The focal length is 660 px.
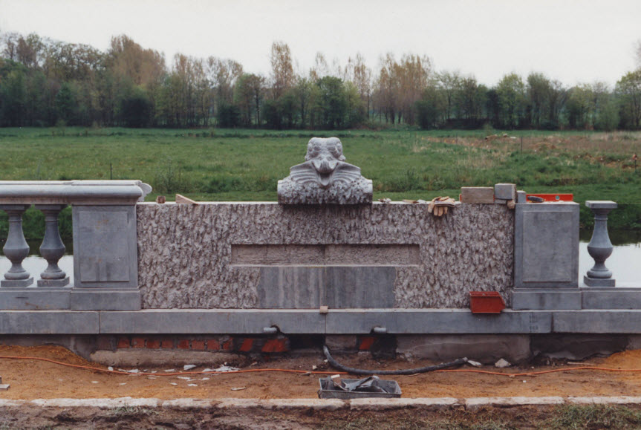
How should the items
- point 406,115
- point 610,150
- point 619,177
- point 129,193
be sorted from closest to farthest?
point 129,193 < point 619,177 < point 610,150 < point 406,115

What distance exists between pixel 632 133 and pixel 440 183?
15338mm

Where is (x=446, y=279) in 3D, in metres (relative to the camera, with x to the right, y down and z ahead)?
(1.14, 0.58, 6.00)

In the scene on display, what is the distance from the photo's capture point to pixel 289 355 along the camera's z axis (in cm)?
605

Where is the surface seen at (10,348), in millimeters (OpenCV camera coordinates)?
(-2784, 1202, 5965)

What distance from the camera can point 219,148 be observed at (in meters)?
27.0

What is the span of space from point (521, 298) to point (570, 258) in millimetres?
554

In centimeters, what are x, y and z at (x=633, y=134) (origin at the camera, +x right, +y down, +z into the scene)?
(1411, -364, 2986)

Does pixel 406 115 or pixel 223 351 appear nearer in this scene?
pixel 223 351

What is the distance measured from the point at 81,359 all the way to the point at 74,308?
47 centimetres

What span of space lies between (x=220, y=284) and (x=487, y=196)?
2.52 meters

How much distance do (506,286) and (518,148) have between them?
23.1 m

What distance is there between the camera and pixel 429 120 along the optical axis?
3656 centimetres

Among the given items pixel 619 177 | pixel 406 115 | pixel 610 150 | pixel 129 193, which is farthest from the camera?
pixel 406 115

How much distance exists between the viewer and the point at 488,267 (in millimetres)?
5973

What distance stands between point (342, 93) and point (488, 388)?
29694 millimetres

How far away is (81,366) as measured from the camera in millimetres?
5801

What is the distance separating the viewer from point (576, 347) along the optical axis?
6.06 metres

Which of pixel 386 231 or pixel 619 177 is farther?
pixel 619 177

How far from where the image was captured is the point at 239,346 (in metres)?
6.05

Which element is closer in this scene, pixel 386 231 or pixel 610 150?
pixel 386 231

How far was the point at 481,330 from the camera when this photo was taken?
5.97m

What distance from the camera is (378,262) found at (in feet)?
19.7
